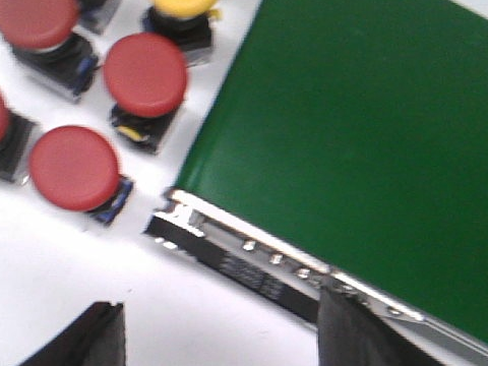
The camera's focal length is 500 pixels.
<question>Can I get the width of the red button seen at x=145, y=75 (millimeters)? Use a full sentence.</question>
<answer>The real-world width of the red button seen at x=145, y=75 is close to 36 mm.</answer>
